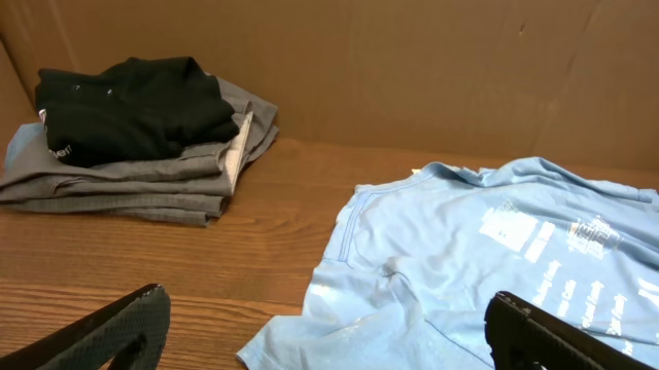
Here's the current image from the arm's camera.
**Question:** Looking at this photo, what's the depth of the point at (175,208) in millimeters? Just the number.
**Answer:** 374

**Question:** Which has the larger depth value, the point at (341,39) or the point at (183,340)?
**Answer:** point at (341,39)

**Question:** how far between the point at (540,330) and the point at (341,39)
Give it in millimeters. Just the number.
**Answer:** 520

